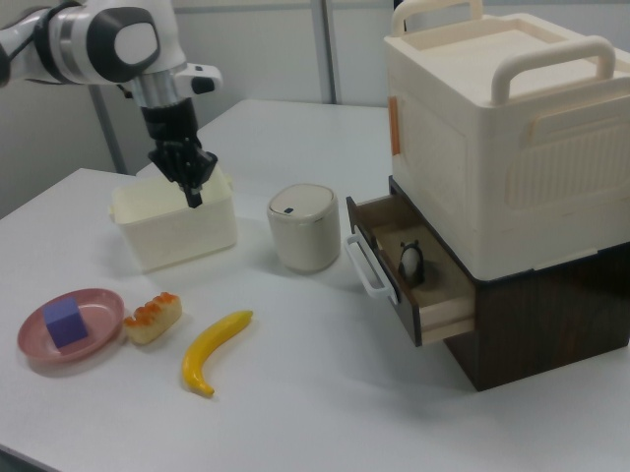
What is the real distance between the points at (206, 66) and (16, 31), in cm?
25.2
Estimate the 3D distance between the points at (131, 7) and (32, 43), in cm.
13.1
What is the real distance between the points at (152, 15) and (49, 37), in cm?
13.0
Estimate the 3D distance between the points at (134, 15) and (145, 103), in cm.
13.2
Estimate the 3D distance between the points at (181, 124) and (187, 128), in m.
0.01
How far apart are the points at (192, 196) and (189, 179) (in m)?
0.03
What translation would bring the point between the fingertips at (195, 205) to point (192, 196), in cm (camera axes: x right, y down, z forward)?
-0.1, -1.3, -2.0
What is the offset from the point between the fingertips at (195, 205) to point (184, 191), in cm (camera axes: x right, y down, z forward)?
-1.3, -2.1, -2.1
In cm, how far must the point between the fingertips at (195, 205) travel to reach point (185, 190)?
3.4
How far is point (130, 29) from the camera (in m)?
0.73
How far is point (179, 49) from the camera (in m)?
0.84
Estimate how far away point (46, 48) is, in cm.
74.2
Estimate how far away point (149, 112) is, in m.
0.86
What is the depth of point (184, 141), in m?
0.89
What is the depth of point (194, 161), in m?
0.91
